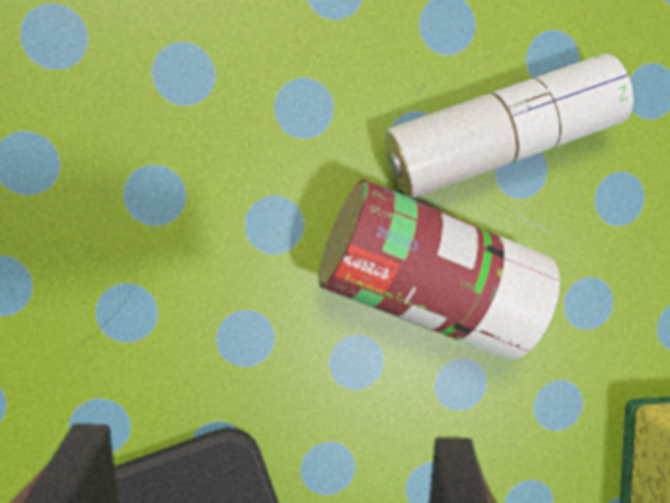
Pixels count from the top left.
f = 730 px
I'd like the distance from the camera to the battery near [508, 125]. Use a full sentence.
The camera sees the battery near [508, 125] at a depth of 0.204 meters.

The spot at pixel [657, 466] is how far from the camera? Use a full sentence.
The camera is separated from the spot at pixel [657, 466] by 0.225 meters.

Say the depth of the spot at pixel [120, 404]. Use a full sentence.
Looking through the camera, the spot at pixel [120, 404] is about 0.217 meters away.

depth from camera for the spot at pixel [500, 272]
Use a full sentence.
In this image, the depth of the spot at pixel [500, 272] is roughly 0.197 meters.

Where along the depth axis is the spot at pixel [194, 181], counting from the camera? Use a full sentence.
The distance between the lens and the spot at pixel [194, 181] is 0.212 meters.

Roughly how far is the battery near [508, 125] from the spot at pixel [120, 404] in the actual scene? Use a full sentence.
The distance from the battery near [508, 125] to the spot at pixel [120, 404] is 0.139 meters.

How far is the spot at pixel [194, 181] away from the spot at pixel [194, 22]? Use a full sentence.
The spot at pixel [194, 22] lies at a distance from the spot at pixel [194, 181] of about 0.044 meters.

